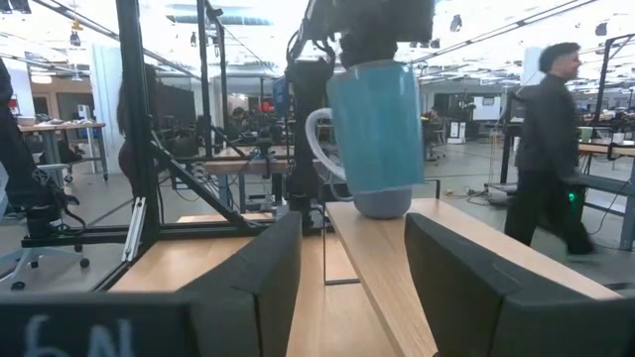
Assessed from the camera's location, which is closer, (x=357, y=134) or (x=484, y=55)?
(x=357, y=134)

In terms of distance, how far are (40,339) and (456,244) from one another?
0.079 m

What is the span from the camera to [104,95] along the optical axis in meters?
4.901

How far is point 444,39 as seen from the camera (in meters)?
5.475

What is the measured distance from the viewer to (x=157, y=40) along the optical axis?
456.4 centimetres

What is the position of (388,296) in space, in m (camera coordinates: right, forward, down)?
(0.060, 0.266, 0.097)

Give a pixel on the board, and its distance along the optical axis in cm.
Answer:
(397, 249), 35.3 cm

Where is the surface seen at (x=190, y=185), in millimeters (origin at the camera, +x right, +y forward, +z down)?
(-305, 781, 17)

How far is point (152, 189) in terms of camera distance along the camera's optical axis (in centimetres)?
75.6

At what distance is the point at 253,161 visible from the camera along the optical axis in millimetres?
2222

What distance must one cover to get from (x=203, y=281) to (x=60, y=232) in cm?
90.3

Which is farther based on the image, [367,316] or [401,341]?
[367,316]

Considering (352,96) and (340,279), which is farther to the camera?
(340,279)

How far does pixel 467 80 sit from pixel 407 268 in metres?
6.182

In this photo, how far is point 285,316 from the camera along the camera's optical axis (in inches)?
3.37

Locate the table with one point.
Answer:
(456, 234)

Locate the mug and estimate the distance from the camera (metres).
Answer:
[372,123], 0.314 metres

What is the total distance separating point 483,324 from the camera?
62mm

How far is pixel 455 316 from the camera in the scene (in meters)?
0.073

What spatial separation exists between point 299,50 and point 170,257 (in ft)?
1.673
